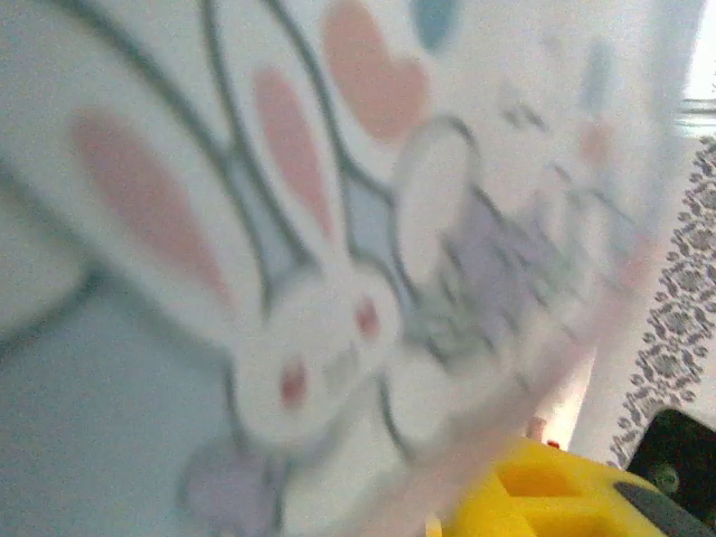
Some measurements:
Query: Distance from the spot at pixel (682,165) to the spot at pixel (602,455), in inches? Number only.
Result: 17.1
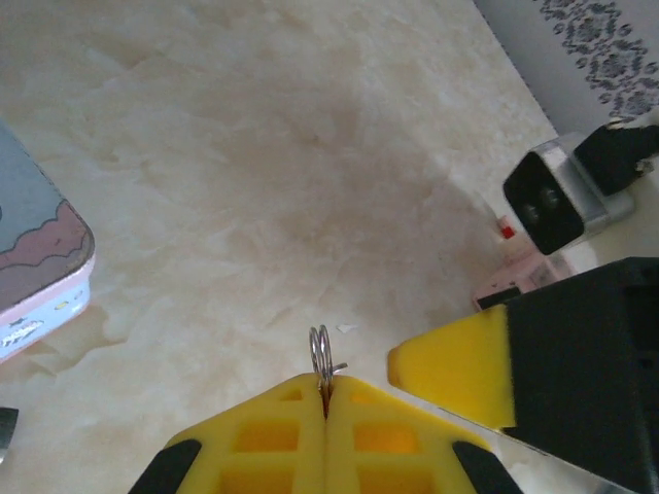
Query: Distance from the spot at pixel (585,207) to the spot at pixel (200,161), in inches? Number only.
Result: 8.9
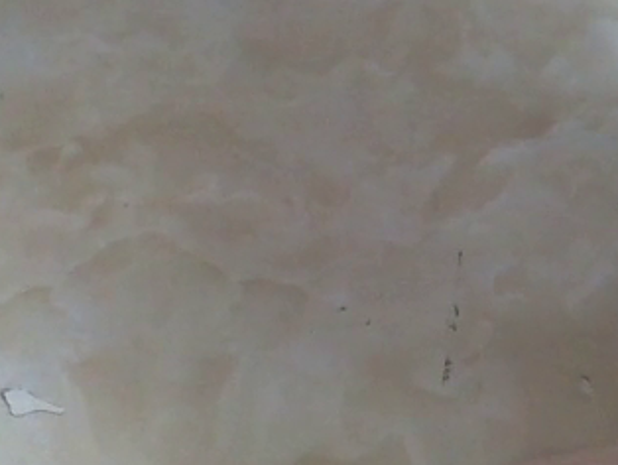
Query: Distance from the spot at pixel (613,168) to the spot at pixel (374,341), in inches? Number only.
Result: 3.6
